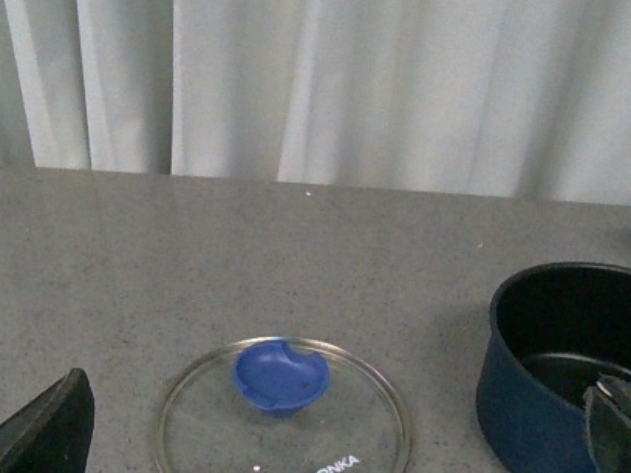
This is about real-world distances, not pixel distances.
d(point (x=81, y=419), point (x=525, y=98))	66.7 centimeters
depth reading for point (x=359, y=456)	38.8 centimeters
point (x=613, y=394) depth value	9.5 centimeters
